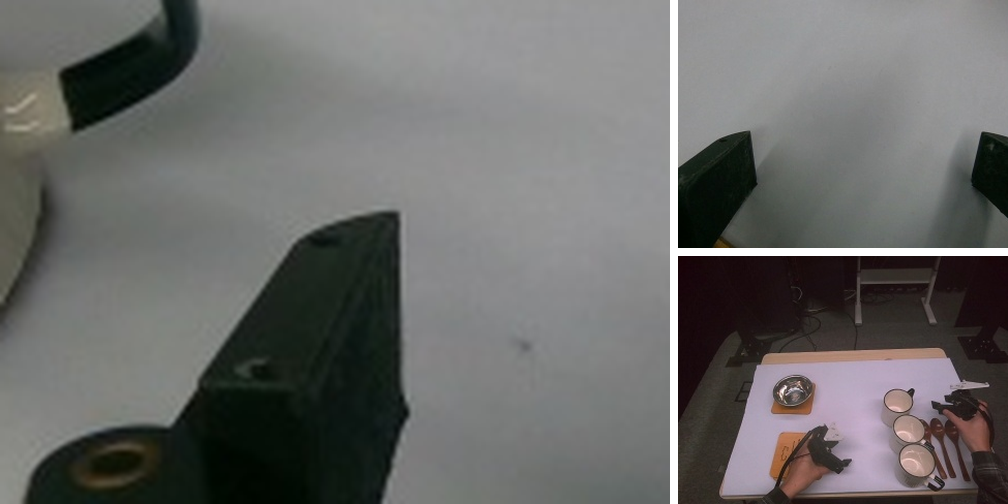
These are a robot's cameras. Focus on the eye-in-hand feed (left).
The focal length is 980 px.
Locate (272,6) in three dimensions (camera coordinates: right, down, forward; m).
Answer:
(-0.012, -0.050, 0.205)

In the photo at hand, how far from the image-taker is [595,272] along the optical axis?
0.533 ft

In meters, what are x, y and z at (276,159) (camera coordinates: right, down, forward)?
(-0.010, -0.017, 0.186)

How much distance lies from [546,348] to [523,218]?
0.025 metres

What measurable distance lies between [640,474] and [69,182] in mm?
114

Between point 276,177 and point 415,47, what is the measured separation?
39mm

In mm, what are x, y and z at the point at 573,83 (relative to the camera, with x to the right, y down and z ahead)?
(46, -32, 183)

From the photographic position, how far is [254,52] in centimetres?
19.9

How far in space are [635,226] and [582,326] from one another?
0.071ft

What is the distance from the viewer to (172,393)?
0.166m

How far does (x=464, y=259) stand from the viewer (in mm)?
168

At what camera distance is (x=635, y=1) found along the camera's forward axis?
0.624 feet

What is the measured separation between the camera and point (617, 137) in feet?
0.574

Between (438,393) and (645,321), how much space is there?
0.036 meters

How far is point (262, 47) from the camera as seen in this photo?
20.0 cm

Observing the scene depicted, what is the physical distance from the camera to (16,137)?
0.165 meters

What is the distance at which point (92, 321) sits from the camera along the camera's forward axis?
175 millimetres
